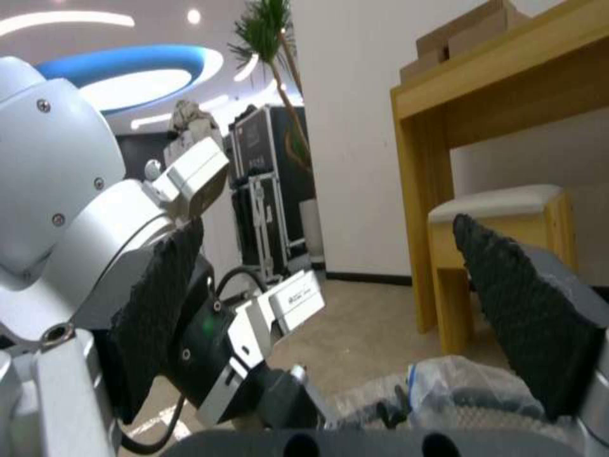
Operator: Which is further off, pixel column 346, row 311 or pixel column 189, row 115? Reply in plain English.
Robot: Comparing pixel column 346, row 311 with pixel column 189, row 115, the object at greater depth is pixel column 189, row 115.
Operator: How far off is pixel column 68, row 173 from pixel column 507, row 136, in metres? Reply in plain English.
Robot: Going straight from pixel column 507, row 136 to pixel column 68, row 173 covers 1.55 meters.
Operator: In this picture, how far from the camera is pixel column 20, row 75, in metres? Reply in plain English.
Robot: The range from the camera to pixel column 20, row 75 is 0.17 meters.
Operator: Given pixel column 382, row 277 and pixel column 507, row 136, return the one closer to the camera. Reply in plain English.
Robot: Between pixel column 382, row 277 and pixel column 507, row 136, the one that comes first in depth is pixel column 507, row 136.
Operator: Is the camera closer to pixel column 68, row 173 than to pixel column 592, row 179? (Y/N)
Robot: Y
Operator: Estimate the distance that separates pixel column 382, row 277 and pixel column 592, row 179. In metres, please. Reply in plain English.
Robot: In the real scene, pixel column 382, row 277 and pixel column 592, row 179 are separated by 1.05 meters, point to point.
